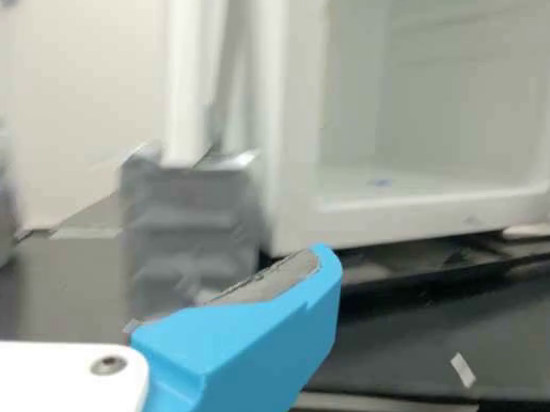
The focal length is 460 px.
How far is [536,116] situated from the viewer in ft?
1.568

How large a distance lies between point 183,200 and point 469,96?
38.9cm

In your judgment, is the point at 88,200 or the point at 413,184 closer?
the point at 413,184

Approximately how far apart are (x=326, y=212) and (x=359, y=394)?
13.8 centimetres

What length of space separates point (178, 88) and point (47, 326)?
0.192m

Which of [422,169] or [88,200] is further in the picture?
[88,200]

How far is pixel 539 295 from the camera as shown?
389 millimetres

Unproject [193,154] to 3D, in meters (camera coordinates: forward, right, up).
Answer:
(0.304, -0.053, 0.034)

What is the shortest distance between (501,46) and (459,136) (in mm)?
105

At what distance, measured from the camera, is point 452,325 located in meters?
0.334

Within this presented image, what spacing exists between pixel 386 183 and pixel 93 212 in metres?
0.415

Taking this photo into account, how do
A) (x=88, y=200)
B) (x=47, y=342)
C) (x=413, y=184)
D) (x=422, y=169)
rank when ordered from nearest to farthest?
(x=47, y=342)
(x=413, y=184)
(x=422, y=169)
(x=88, y=200)

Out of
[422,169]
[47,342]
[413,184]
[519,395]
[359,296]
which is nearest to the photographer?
[519,395]

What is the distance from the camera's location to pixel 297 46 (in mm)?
320

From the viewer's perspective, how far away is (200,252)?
32.0 cm

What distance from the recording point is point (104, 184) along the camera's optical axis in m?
1.108

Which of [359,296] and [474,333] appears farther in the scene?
[359,296]

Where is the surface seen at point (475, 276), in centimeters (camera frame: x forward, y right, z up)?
(39.1, 16.4, -5.8)

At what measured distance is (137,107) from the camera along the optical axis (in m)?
1.072

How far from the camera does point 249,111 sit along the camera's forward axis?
0.366 meters

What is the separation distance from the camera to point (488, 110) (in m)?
0.524

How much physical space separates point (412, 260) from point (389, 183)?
0.108 m

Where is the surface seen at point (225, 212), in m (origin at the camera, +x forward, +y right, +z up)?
(0.316, -0.034, -0.005)
